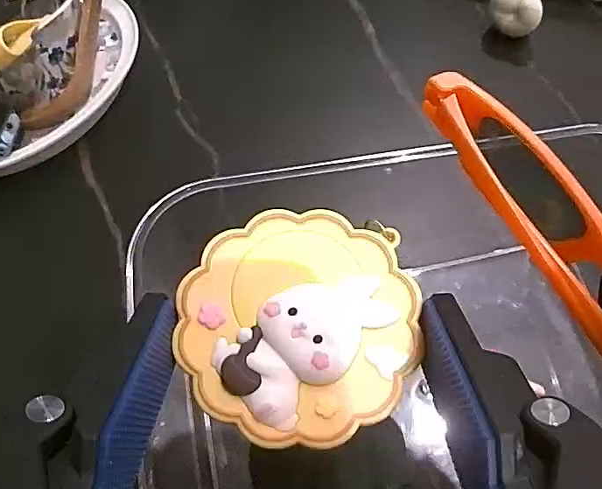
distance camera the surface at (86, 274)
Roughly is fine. 29 centimetres
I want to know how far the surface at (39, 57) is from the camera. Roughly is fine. 31 centimetres
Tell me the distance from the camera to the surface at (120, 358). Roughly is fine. 10 centimetres
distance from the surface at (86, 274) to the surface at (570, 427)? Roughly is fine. 27 centimetres
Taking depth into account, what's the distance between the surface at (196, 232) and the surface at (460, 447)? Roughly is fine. 15 centimetres
